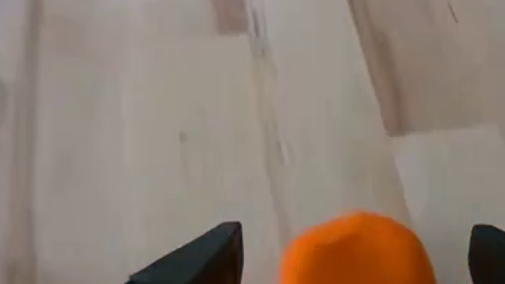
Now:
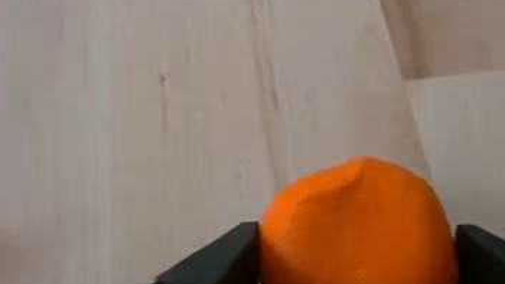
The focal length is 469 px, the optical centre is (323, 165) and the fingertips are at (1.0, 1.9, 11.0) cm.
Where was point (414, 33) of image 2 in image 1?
[397, 93]
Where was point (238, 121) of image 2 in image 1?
[248, 174]
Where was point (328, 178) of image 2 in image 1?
[329, 230]
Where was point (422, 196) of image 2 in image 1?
[408, 244]
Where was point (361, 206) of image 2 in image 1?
[358, 254]
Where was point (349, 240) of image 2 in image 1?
[349, 283]
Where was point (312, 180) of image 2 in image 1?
[316, 232]
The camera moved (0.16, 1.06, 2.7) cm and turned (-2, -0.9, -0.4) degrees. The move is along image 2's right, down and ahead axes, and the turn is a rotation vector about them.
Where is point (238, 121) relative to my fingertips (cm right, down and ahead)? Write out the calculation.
Match in image 1: (248, 174)
Lens distortion: small
Without the rotation = (248, 174) rotated by (2, 0.9, 0.4) degrees = (256, 157)
Shift in y = 157 - 121 = 36 px
Pixels from centre = 157 - 165 = -8 px
Depth = (focal length * move down - pixels from centre * move ahead) / shift = (469 * 1.06 - (-8) * 2.7) / 36 = (497.14 - (-21.6)) / 36 = 518.74 / 36 = 14.4 cm
Right of the camera = (x - centre x) * depth / focal length = (238 - 323) * 14.4 / 469 = -2.6 cm
Down from the camera = (y - centre y) * depth / focal length = (121 - 165) * 14.4 / 469 = -1.4 cm
From the fingertips = (right, down, depth) - fingertips = (-2.6, -1.4, 14.4) - (1.0, 1.9, 11.0) = (-3.6, -3.3, 3.4) cm
If I closed now, would that point be between the fingertips? no
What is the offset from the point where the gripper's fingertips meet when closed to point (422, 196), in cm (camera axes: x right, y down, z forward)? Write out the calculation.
Match in image 1: (408, 244)
Lens distortion: small
Without the rotation = (408, 244) rotated by (2, 0.9, 0.4) degrees = (415, 228)
Shift in y = 228 - 196 = 32 px
Pixels from centre = 228 - 165 = 63 px
Depth = (focal length * move down - pixels from centre * move ahead) / shift = (469 * 1.06 - 63 * 2.7) / 32 = (497.14 - 170.1) / 32 = 327.04 / 32 = 10.2 cm
Right of the camera = (x - centre x) * depth / focal length = (422 - 323) * 10.2 / 469 = 2.2 cm
Down from the camera = (y - centre y) * depth / focal length = (196 - 165) * 10.2 / 469 = 0.7 cm
From the fingertips = (right, down, depth) - fingertips = (2.2, 0.7, 10.2) - (1.0, 1.9, 11.0) = (1.2, -1.2, -0.8) cm
If I closed now, would that point be between the fingertips? maybe
